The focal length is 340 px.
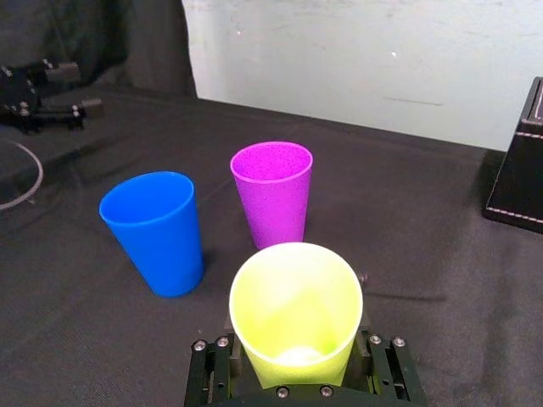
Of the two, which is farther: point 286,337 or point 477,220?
point 477,220

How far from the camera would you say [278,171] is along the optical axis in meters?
0.30

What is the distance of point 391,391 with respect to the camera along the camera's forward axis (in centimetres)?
13.4

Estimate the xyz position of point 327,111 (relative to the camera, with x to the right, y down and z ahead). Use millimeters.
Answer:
(129, -237, 813)

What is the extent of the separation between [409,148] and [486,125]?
313 millimetres

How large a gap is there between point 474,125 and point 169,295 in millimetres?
644

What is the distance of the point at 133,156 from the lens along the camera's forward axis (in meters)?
0.47

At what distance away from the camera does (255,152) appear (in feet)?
0.95

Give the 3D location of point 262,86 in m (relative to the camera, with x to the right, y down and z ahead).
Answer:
(-0.032, -0.326, 0.889)

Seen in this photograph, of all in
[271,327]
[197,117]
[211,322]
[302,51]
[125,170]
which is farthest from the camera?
[302,51]

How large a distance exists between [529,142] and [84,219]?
0.42 metres

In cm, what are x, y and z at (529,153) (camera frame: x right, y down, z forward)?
(20.0, -4.4, 26.0)

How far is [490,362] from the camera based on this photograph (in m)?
0.20

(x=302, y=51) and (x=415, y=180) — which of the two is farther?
(x=302, y=51)

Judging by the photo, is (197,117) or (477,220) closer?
(477,220)

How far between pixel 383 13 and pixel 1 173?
689 mm

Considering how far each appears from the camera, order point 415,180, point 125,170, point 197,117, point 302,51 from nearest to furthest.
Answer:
point 415,180, point 125,170, point 197,117, point 302,51

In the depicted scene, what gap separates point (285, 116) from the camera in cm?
54.3

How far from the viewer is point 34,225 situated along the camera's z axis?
1.155ft

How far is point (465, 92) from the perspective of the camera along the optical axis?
2.030ft

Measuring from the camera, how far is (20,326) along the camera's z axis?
25.1cm

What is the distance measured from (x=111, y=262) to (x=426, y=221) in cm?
29.2

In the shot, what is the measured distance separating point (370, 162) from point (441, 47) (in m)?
0.36
